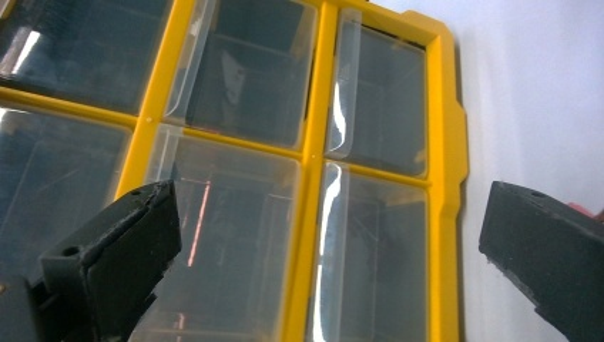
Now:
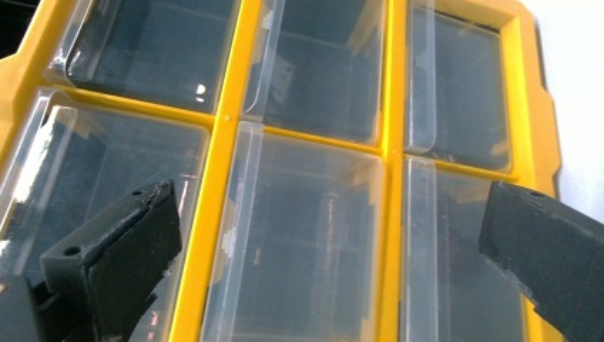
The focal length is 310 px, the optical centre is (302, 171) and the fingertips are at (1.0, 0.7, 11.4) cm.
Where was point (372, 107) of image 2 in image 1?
[298, 114]
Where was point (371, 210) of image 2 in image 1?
[288, 211]
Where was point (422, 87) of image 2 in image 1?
[345, 97]
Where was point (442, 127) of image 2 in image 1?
[377, 134]
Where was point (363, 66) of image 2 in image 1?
[300, 74]
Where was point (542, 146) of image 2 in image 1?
[452, 155]
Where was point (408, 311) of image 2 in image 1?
[316, 307]
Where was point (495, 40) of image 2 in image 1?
[421, 56]
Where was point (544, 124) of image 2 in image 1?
[457, 136]
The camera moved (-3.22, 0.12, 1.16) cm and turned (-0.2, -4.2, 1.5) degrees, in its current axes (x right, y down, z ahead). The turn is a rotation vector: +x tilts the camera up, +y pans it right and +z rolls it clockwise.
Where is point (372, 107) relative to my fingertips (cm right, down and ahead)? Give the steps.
In image 1: (298, 114)
Lens distortion: small
With the camera's turn undone = (298, 114) rotated by (0.2, 4.2, -1.5) degrees = (319, 113)
Parallax in x = 319 - 372 = -53 px
Pixels from centre = 319 - 302 = 17 px
Depth = (focal length * move right - pixels from centre * move ahead) / parallax = (310 * (-3.22) - 17 * 1.16) / (-53) = (-998.2 - 19.72) / (-53) = -1017.92 / (-53) = 19.2 cm
Right of the camera = (x - centre x) * depth / focal length = (372 - 302) * 19.2 / 310 = 4.3 cm
Down from the camera = (y - centre y) * depth / focal length = (107 - 171) * 19.2 / 310 = -4.0 cm
Offset = (right, down, depth) - fingertips = (4.3, -4.0, 19.2) - (1.0, 0.7, 11.4) = (3.3, -4.7, 7.8) cm
Between the fingers? no
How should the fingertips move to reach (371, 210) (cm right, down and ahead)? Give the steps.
In image 1: (288, 211)
Lens distortion: small
With the camera's turn undone = (288, 211) rotated by (0.2, 4.2, -1.5) degrees = (312, 210)
Parallax in x = 312 - 371 = -59 px
Pixels from centre = 312 - 302 = 10 px
Depth = (focal length * move right - pixels from centre * move ahead) / parallax = (310 * (-3.22) - 10 * 1.16) / (-59) = (-998.2 - 11.6) / (-59) = -1009.8 / (-59) = 17.1 cm
Right of the camera = (x - centre x) * depth / focal length = (371 - 302) * 17.1 / 310 = 3.8 cm
Down from the camera = (y - centre y) * depth / focal length = (210 - 171) * 17.1 / 310 = 2.2 cm
Offset = (right, down, depth) - fingertips = (3.8, 2.2, 17.1) - (1.0, 0.7, 11.4) = (2.8, 1.5, 5.7) cm
Between the fingers? no
